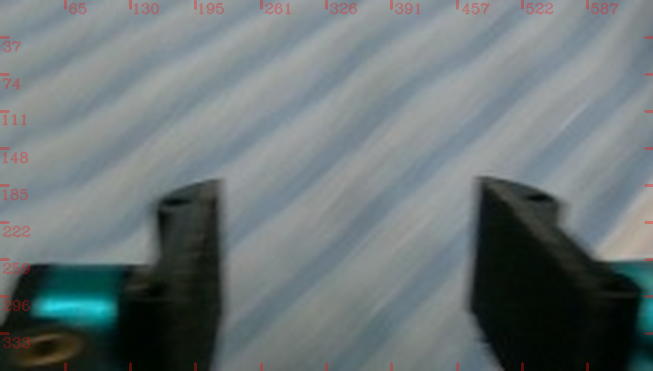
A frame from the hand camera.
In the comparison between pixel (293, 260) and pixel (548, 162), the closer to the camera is pixel (293, 260).
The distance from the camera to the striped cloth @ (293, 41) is 0.20 metres.
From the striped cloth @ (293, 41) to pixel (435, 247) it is 0.08 metres.
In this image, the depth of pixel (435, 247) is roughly 0.15 metres.
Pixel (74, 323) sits 0.07 metres from the camera.
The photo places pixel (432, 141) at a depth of 0.17 metres.
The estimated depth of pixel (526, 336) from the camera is 0.08 metres.
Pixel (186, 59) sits 0.19 metres from the camera.
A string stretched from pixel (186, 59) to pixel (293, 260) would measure 0.07 metres.
